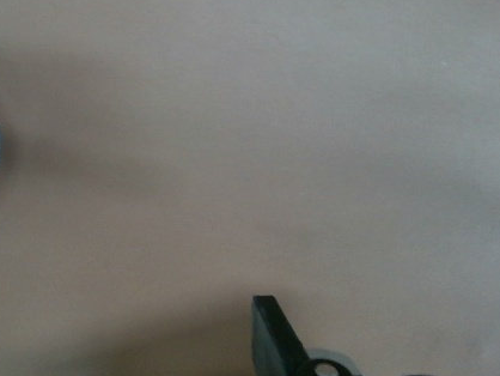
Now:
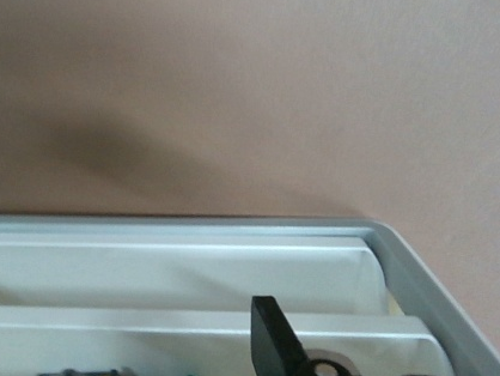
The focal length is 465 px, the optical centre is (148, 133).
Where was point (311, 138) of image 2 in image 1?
hidden
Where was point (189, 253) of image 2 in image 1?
out of view
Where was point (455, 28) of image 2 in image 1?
[361, 291]
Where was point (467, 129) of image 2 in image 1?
[384, 334]
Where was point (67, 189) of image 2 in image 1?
out of view
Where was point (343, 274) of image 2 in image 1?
out of view
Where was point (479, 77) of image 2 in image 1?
[380, 309]
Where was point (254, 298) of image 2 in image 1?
on the gripper
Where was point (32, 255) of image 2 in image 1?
out of view
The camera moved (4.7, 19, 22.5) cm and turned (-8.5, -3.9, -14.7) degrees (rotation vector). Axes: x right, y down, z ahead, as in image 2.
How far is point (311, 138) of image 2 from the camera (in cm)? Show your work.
Match in image 1: hidden, so can't triangulate
Depth by eye ~ 25.4 cm
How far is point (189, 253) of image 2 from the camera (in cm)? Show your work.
Match in image 1: out of view, so can't triangulate
Depth by eye ~ 25.7 cm
